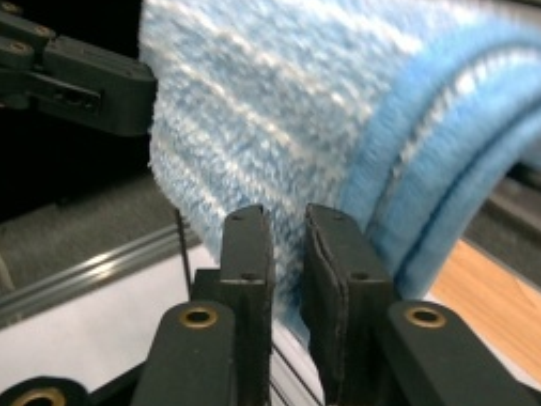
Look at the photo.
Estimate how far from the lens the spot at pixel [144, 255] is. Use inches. 52.9
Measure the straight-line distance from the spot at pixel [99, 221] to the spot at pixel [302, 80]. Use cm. 143.7
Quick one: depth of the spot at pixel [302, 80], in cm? 12.7
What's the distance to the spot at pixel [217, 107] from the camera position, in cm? 15.0
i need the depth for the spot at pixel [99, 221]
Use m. 1.450
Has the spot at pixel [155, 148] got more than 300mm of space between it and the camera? nope
